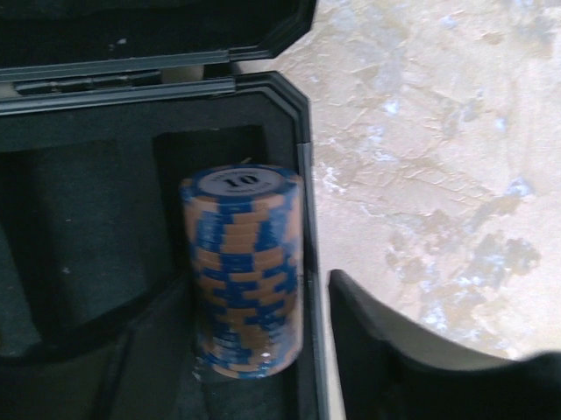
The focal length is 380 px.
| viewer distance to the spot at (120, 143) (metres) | 0.13 |
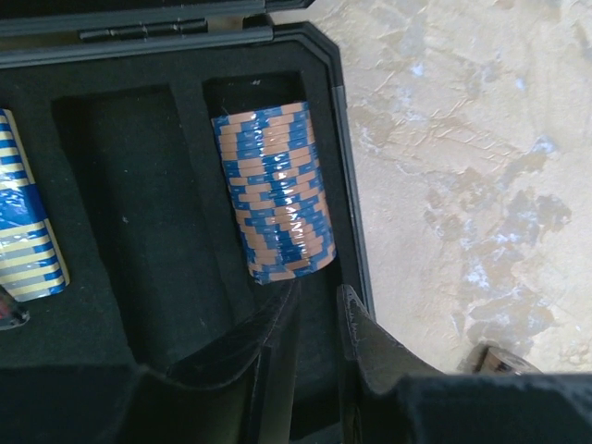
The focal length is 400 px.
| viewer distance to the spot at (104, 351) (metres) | 0.17 |
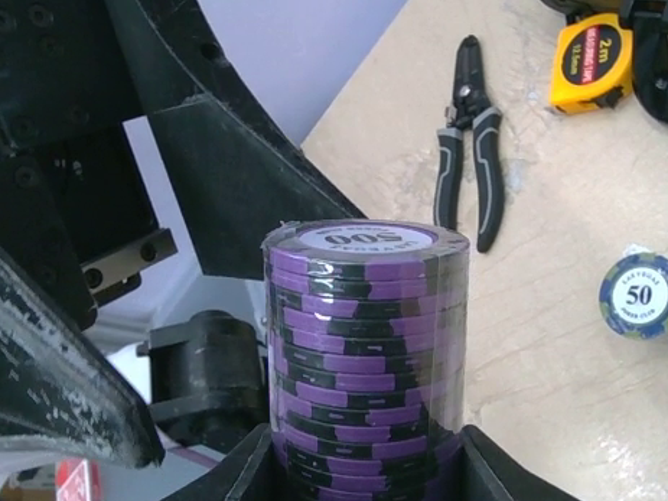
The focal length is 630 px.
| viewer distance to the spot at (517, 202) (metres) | 0.42 |
